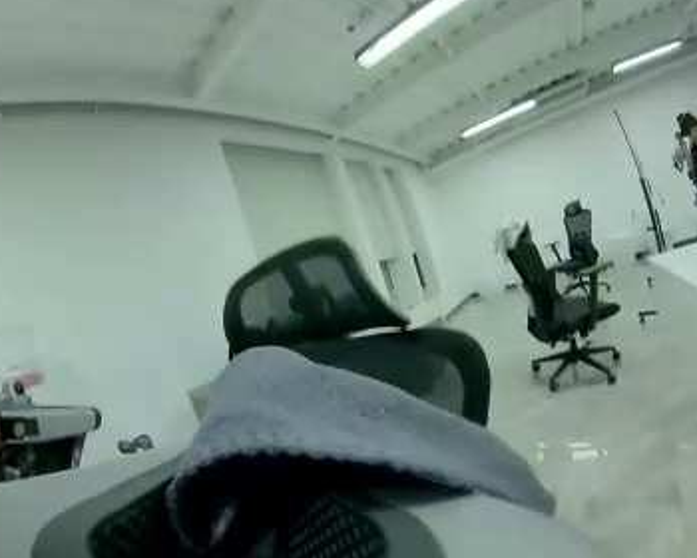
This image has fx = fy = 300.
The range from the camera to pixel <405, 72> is 3.0 m.
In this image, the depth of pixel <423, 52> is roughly 2.8 m.
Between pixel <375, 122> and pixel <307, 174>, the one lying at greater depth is pixel <375, 122>.
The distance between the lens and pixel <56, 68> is 1.1 m.
